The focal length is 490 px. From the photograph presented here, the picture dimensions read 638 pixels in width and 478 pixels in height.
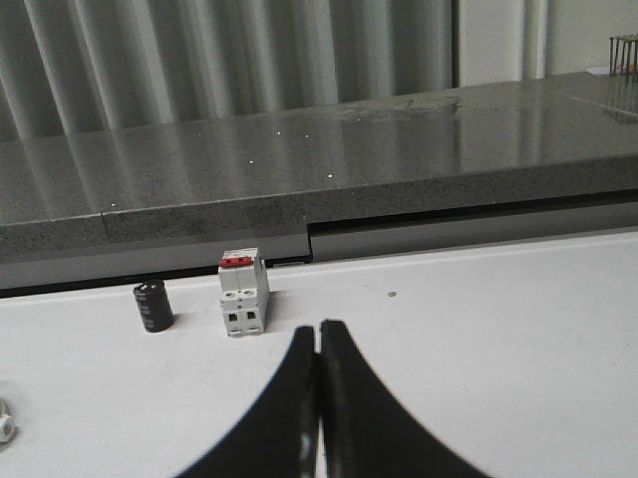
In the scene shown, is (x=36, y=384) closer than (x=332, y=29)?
Yes

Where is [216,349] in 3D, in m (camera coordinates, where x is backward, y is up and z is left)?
(-0.462, -0.114, 0.093)

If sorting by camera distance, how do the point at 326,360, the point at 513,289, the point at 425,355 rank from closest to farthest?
1. the point at 326,360
2. the point at 425,355
3. the point at 513,289

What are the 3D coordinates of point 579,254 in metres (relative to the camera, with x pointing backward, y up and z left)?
(-0.543, -0.030, -0.289)

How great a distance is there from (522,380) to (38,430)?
37.9 centimetres

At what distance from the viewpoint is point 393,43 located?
40.46 inches

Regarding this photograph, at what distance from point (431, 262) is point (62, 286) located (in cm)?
45.7

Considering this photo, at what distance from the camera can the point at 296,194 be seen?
552 mm

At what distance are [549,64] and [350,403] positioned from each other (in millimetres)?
1172

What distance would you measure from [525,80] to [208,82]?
0.690 m

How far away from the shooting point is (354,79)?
3.607 ft

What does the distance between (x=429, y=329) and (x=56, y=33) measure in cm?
102.9

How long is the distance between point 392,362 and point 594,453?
6.07 inches

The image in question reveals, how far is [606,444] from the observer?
1.038 ft

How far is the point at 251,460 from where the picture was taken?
64 millimetres

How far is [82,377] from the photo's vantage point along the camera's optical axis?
0.448 metres

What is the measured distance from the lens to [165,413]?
1.284ft

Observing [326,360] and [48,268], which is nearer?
[326,360]

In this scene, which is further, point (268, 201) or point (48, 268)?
point (48, 268)

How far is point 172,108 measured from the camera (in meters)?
1.100

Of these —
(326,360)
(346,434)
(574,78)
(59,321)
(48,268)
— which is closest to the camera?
(346,434)

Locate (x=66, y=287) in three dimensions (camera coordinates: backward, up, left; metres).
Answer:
(-0.626, -0.076, 0.316)

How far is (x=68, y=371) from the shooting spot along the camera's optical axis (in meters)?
0.458
